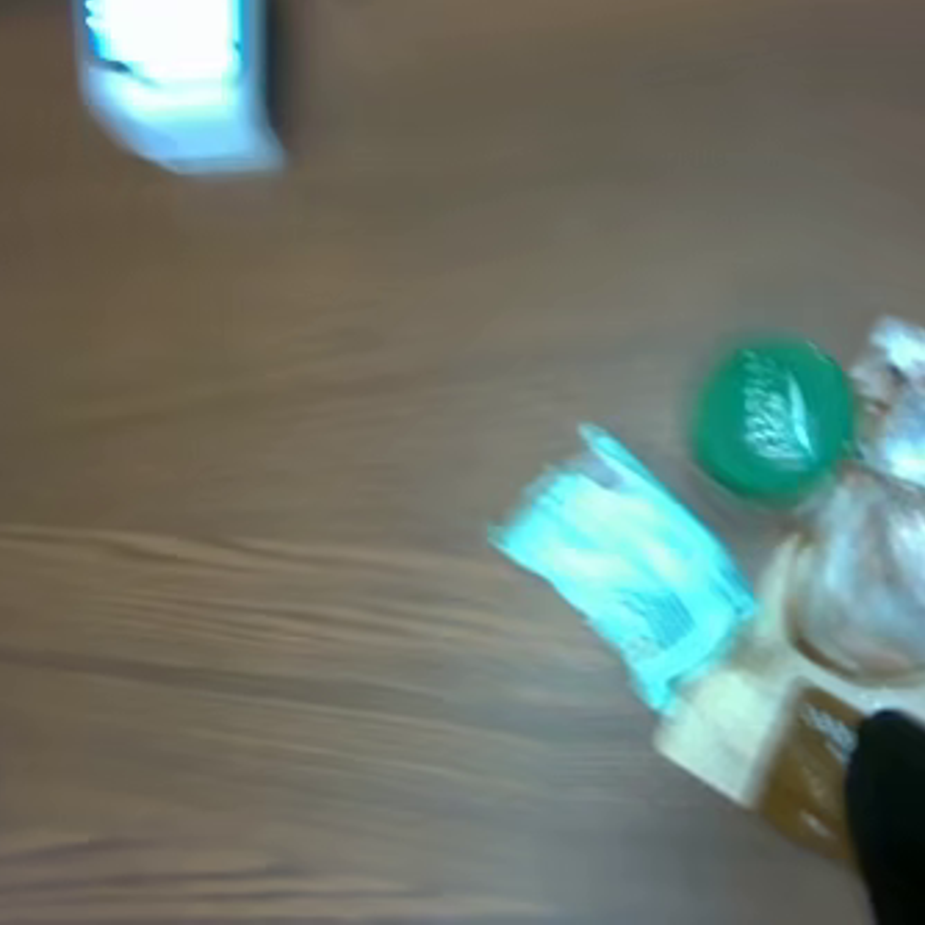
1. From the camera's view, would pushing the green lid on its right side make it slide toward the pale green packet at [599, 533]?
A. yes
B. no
A. yes
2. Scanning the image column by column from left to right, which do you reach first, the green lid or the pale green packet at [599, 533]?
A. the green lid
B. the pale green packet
B. the pale green packet
